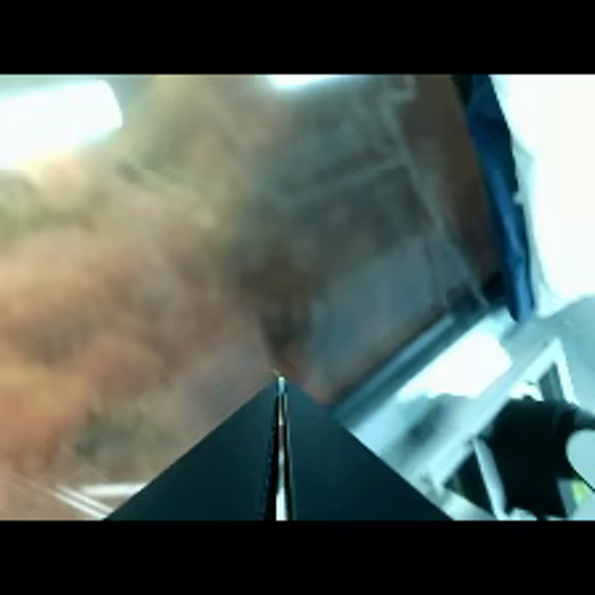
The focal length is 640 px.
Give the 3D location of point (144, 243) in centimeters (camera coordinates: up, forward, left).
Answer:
(4.7, 46.7, 9.7)

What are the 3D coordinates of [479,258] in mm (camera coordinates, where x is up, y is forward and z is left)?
(58, 760, -241)

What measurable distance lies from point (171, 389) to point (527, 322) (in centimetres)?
53.9

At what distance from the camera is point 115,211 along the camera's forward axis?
1.483 ft

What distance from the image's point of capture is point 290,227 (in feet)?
1.848

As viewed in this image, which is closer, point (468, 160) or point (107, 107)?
point (107, 107)

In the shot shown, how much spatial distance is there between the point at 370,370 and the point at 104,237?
0.303 meters

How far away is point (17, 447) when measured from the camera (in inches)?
16.00

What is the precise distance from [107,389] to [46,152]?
16.5cm

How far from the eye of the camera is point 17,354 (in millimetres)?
405

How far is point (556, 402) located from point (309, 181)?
16.04 inches

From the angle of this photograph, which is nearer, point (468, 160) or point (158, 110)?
point (158, 110)

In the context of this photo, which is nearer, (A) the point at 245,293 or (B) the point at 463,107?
(A) the point at 245,293

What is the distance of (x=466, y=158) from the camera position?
74.5 centimetres

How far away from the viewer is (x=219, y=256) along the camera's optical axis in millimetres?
511

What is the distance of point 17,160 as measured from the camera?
409mm

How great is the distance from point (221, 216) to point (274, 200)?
60 millimetres

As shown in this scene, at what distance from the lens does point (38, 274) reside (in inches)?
16.32

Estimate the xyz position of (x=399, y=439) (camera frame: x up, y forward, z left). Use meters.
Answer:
(-0.136, 0.659, -0.126)

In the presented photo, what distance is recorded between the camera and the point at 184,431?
0.489 metres

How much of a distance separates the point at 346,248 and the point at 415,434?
218 millimetres
